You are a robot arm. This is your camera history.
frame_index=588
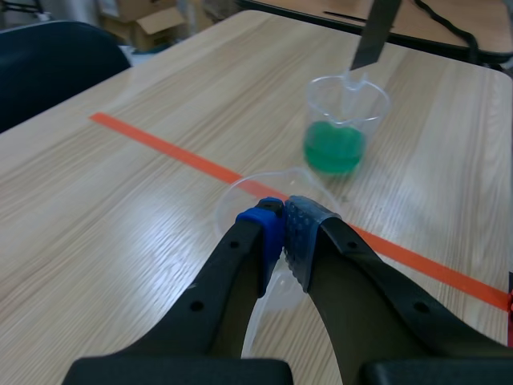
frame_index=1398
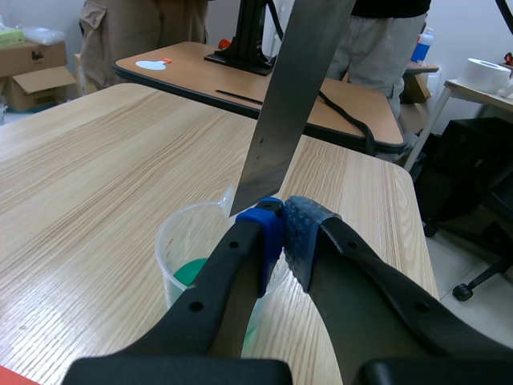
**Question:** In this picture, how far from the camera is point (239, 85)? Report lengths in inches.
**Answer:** Close to 30in.

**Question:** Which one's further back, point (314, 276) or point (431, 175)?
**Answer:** Point (431, 175) is the farther one.

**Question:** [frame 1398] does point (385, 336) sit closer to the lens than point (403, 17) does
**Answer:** yes

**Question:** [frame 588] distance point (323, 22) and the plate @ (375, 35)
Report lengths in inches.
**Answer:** Roughly 20in in a straight line.

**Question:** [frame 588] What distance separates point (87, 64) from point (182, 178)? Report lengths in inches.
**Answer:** That's roughly 12in.

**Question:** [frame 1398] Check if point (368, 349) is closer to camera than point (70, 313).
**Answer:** yes

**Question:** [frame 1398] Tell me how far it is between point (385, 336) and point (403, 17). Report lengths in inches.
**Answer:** About 40in, straight-line.

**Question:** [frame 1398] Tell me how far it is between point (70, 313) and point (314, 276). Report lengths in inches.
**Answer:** I get 9in.

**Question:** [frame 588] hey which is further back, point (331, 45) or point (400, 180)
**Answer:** Point (331, 45), I'd say.

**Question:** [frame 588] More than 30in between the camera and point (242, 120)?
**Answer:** no

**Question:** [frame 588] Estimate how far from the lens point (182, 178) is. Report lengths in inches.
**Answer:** I'd say 15in.

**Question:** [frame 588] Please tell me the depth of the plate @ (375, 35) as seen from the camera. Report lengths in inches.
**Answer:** 12in, roughly.

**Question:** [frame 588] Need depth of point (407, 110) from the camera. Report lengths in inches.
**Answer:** Roughly 20in.

